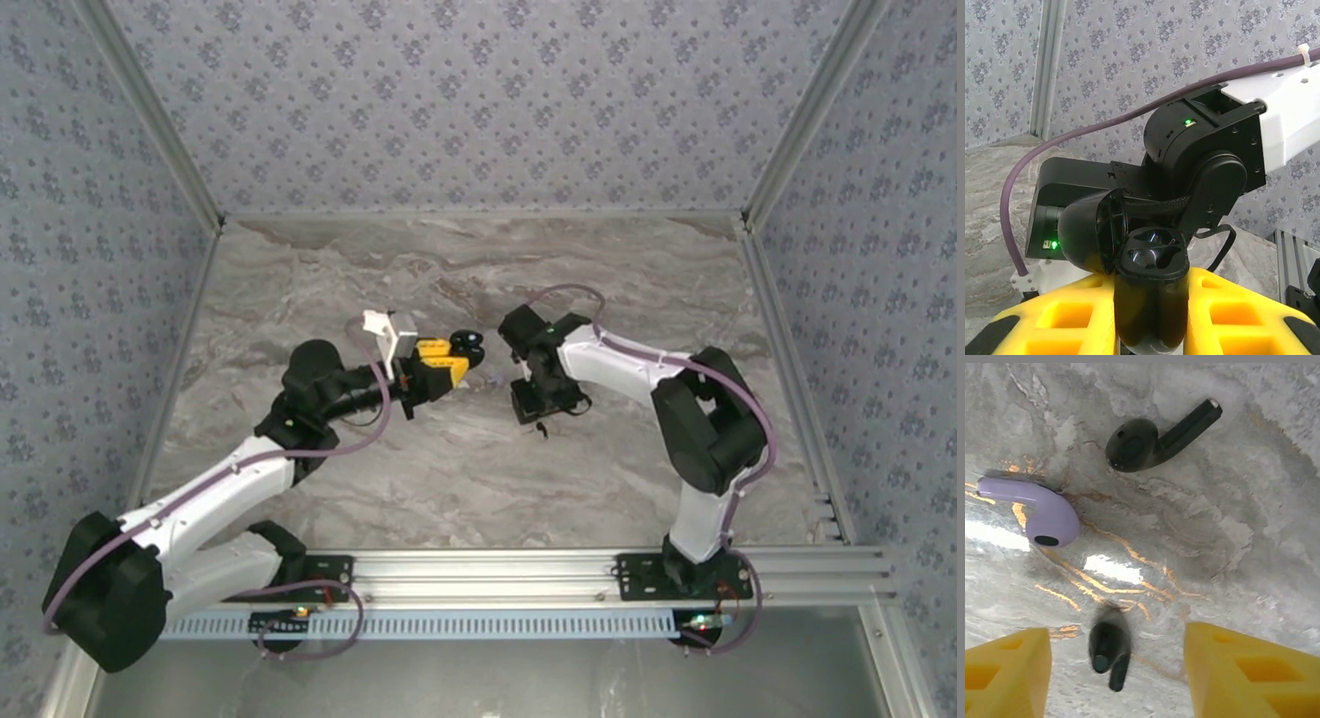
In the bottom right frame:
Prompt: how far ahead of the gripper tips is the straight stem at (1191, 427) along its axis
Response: Approx. 2.1 centimeters.

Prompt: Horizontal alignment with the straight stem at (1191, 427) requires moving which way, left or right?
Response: Right.

